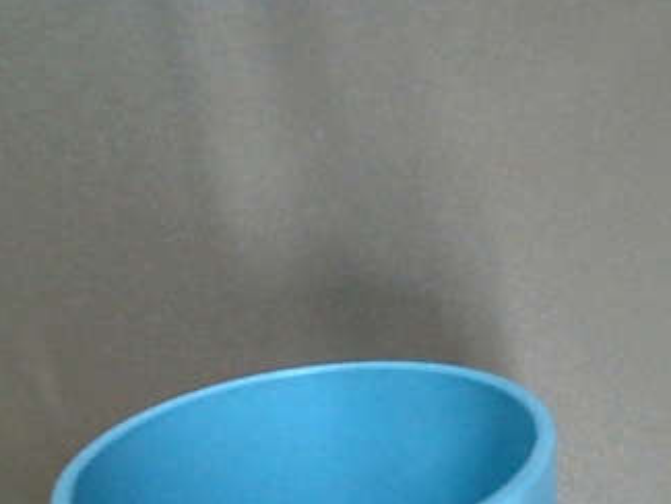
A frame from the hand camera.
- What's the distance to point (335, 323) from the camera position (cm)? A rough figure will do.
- 18 cm.
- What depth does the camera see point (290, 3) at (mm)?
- 171 mm.
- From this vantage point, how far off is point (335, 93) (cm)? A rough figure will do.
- 17 cm.
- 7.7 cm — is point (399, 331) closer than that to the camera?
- No.
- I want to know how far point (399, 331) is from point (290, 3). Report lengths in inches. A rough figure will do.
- 3 in.
